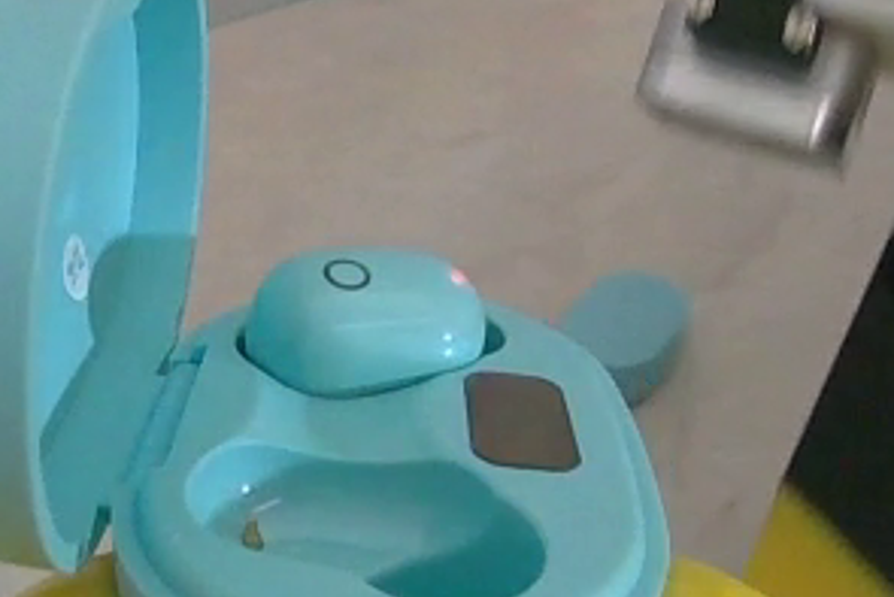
> At a constant speed, which of the seated earbud at pixel 362,316 or the lid at pixel 25,246 would the camera reach sooner if heading straight for it?
A. the lid B. the seated earbud
A
> If the arm reached for the image centre instead of the lid at pixel 25,246, which way would it be off from the lid at pixel 25,246, left or right?
A. right B. left
A
> If a horizontal line sweeps down the photo from its top edge, which would it touch first, the empty well at pixel 337,528 or the lid at pixel 25,246?
A. the empty well B. the lid
B
> In a pixel editor, which arrow, right or left, would you hold to drag a marker placed on the empty well at pixel 337,528 over to the lid at pixel 25,246?
A. right B. left
B
> If this were one lens of a stereo pair, which would show the smaller disparity between left and right images: the lid at pixel 25,246 or the seated earbud at pixel 362,316?
A. the seated earbud B. the lid
A
> Suppose the gripper picks items starting from the bottom of the frame and working up. Which of the empty well at pixel 337,528 or the seated earbud at pixel 362,316 does it pick first?
A. the empty well B. the seated earbud
A
